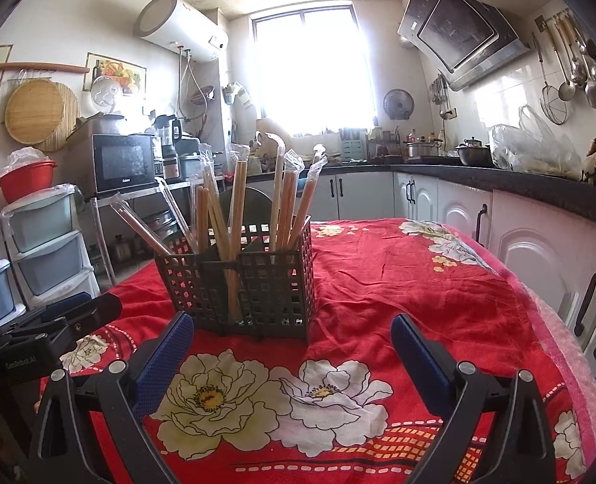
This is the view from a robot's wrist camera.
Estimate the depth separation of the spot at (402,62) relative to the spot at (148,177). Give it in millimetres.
The distance from the camera to the spot at (402,62) exceeds that to the spot at (148,177) by 686 millimetres.

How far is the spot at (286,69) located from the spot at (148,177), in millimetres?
As the crow flies, the spot at (286,69) to the spot at (148,177) is 1887 millimetres.

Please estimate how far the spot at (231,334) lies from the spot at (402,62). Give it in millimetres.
Going straight from the spot at (231,334) to the spot at (402,62) covers 2611 millimetres.

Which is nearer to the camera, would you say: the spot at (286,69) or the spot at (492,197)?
The nearer to the camera, of the spot at (286,69) and the spot at (492,197), is the spot at (492,197).

